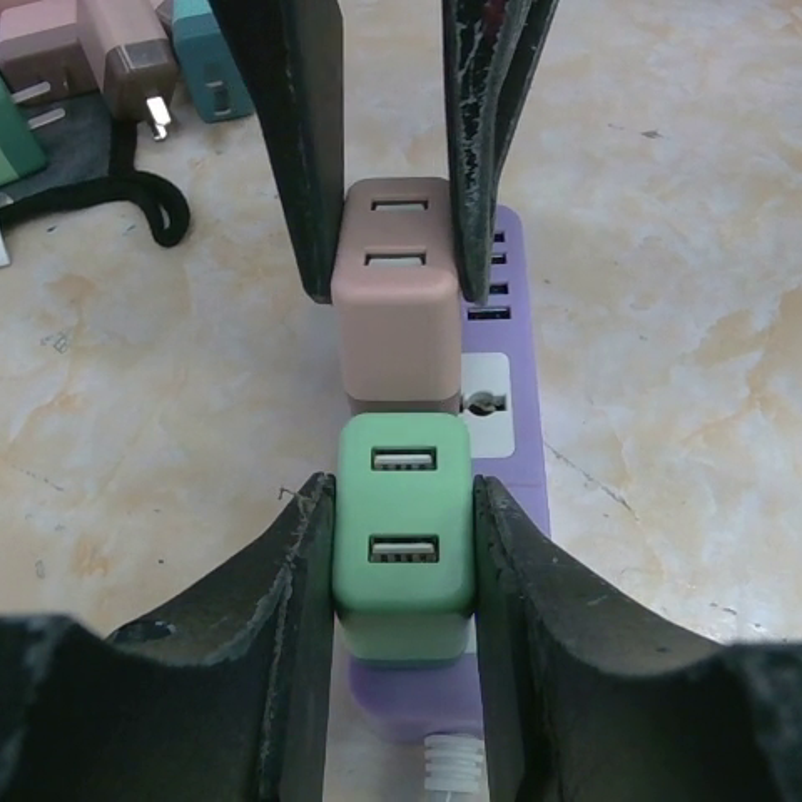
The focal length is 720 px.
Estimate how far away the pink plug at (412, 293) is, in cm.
14.0
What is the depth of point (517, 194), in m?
0.283
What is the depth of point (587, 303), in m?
0.251
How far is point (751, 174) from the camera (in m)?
0.280
